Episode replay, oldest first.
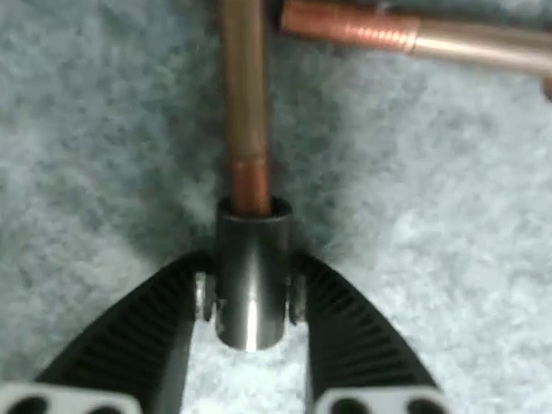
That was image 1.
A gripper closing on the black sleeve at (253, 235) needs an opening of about 0.7 in.
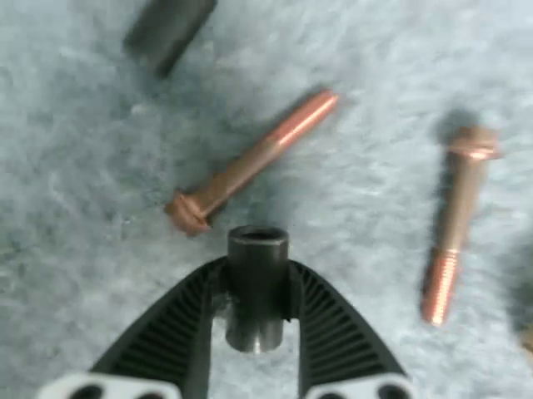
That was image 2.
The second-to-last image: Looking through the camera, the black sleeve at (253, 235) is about 4.0 in away.
